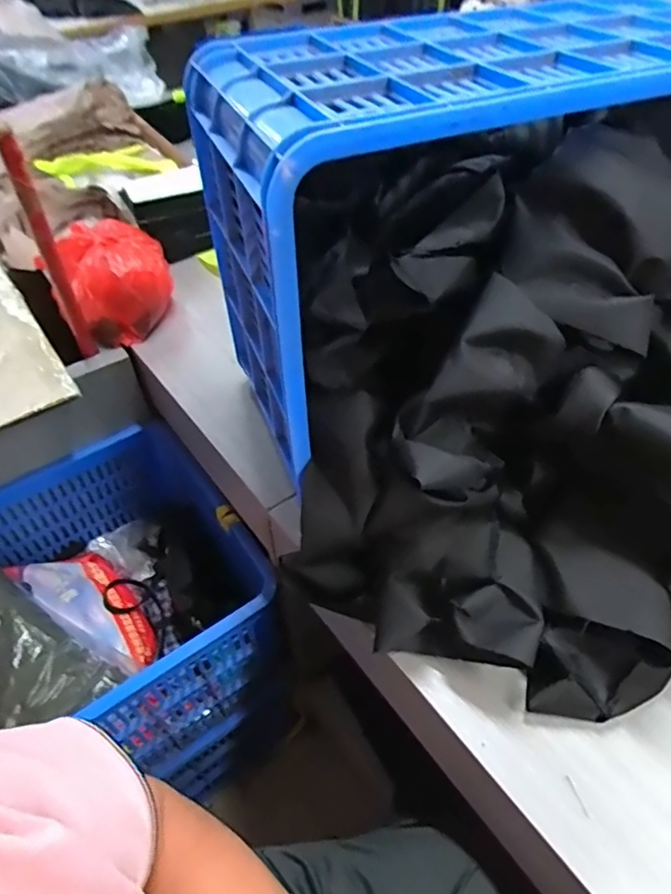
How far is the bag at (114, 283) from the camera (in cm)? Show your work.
Endpoints: (83, 221), (132, 346)
True span: about 21.6 cm
Span in the image = sqrt((132 - 83)^2 + (346 - 221)^2) = 134 px
Focal length: about 560 px
Depth = focal length * true span / span in the image = 560 * 21.6 / 134 = 90.3 cm
